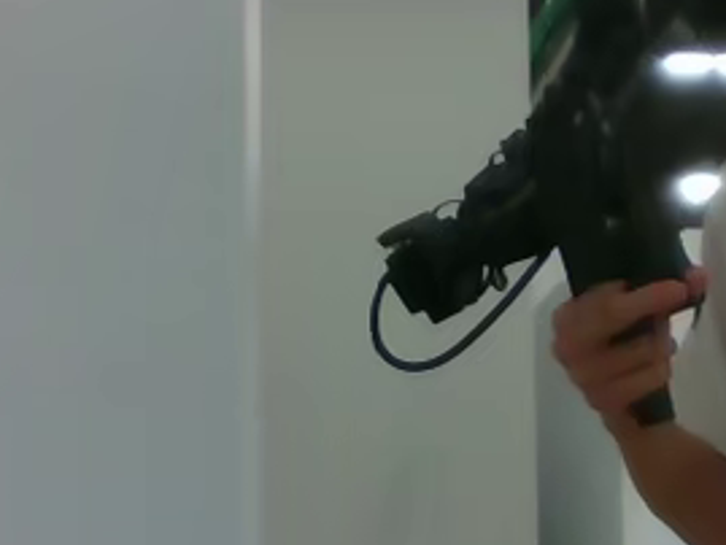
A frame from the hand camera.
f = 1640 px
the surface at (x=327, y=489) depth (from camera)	166.5 centimetres
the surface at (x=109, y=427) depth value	72.4 centimetres
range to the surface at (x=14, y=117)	75.2 centimetres
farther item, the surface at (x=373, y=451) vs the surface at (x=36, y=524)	the surface at (x=373, y=451)
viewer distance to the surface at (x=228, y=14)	77.3 centimetres
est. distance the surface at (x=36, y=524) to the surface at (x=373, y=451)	98.2 centimetres
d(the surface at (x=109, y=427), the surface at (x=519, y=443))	101.4 centimetres
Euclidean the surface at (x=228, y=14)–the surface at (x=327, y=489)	95.6 centimetres
